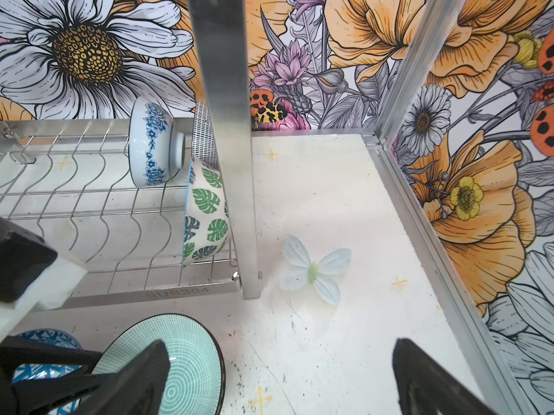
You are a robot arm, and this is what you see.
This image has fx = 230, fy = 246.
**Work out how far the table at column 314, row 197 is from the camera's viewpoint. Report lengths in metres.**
It's roughly 0.407 metres from the lens.

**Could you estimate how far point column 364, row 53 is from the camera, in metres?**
I'd say 0.443 metres.

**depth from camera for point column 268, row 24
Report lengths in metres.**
0.393 metres from the camera.

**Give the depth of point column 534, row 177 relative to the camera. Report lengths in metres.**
Approximately 0.278 metres.

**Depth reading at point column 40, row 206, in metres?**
Looks like 0.328 metres.

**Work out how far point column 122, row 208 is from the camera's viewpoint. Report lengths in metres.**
I'd estimate 0.335 metres.

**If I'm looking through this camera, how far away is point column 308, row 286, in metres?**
Point column 308, row 286 sits about 0.314 metres away.

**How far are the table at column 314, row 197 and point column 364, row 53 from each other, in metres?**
roughly 0.271 metres

